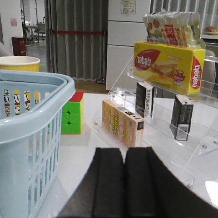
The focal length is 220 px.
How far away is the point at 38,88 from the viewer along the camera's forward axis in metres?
0.405

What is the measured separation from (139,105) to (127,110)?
0.030 meters

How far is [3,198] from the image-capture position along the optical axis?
0.263m

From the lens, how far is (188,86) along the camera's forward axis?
0.447 meters

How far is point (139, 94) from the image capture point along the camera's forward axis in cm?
51.9

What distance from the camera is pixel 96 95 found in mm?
888

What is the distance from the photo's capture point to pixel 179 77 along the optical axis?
46.1 cm

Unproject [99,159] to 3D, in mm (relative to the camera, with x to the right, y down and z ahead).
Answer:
(-4, 23, 102)

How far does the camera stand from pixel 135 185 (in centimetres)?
8.5

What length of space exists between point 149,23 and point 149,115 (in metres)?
0.238

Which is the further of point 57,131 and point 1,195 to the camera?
point 57,131

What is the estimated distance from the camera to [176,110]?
16.36 inches

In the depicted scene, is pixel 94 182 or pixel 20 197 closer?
pixel 94 182

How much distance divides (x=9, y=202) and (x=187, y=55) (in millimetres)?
381

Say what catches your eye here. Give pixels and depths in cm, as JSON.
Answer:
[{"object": "tissue", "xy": [181, 116], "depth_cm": 39.8}]

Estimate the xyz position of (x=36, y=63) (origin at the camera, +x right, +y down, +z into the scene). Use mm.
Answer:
(-180, -113, 563)

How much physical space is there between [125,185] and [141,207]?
13 millimetres

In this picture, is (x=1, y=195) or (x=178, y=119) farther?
(x=178, y=119)
